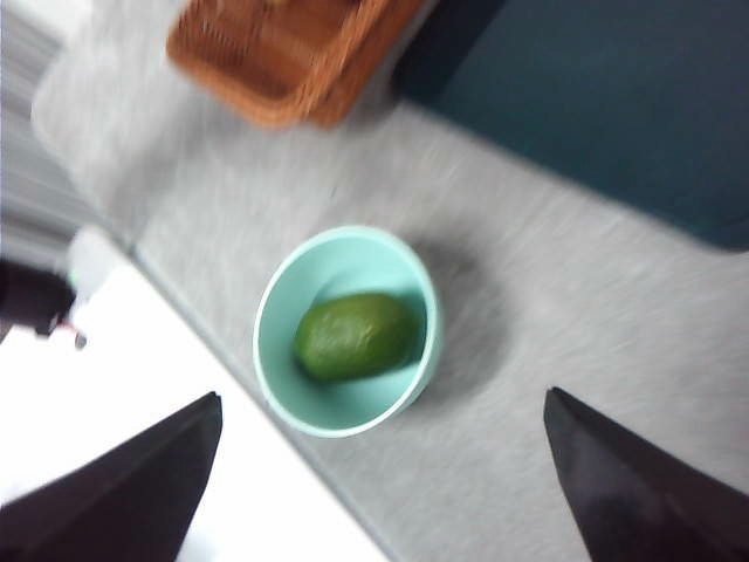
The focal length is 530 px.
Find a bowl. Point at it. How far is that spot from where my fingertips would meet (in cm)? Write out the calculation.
Where the fingertips would meet: at (388, 406), depth ~ 12.3 cm
Bowl: at (346, 260), depth ~ 34.1 cm
Forward = object depth - fingertip depth = 34.1 - 12.3 = 21.8 cm
Right of the fingertips ~ -2.5 cm
Down from the fingertips ~ -4.2 cm
Distance = sqrt(forward**2 + right**2 + down**2) = sqrt(21.8**2 + (-2.5)**2 + (-4.2)**2) = 22.3 cm
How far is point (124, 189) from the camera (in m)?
0.52
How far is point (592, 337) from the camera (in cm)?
28.9
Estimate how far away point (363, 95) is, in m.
0.41
